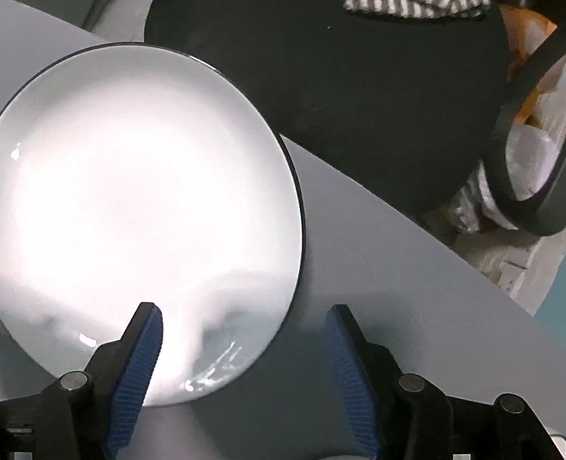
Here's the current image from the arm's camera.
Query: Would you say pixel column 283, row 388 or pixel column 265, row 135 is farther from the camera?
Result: Pixel column 283, row 388
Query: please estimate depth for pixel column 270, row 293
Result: 14.6 centimetres
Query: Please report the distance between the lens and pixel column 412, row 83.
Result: 37.5 centimetres
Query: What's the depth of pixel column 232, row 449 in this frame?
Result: 20.1 centimetres
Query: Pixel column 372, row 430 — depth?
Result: 7.3 centimetres
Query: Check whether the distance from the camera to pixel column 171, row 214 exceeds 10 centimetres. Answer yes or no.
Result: Yes
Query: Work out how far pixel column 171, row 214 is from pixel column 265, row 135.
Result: 6.1 centimetres
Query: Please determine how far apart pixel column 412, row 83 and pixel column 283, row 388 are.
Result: 34.8 centimetres
